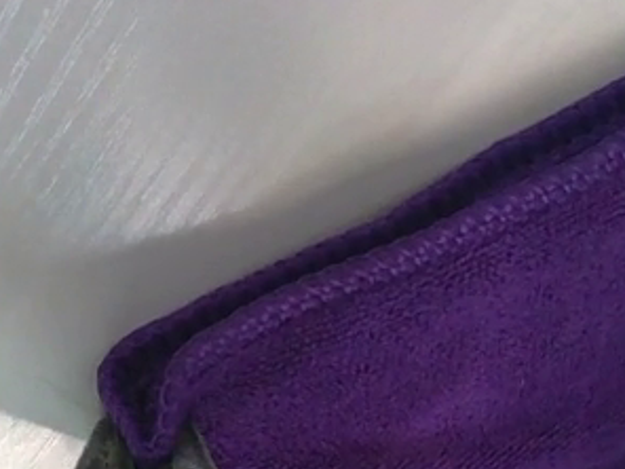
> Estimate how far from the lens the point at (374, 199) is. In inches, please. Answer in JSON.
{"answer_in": 5.9}
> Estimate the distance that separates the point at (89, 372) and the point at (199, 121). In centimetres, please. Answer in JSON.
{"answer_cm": 4.4}
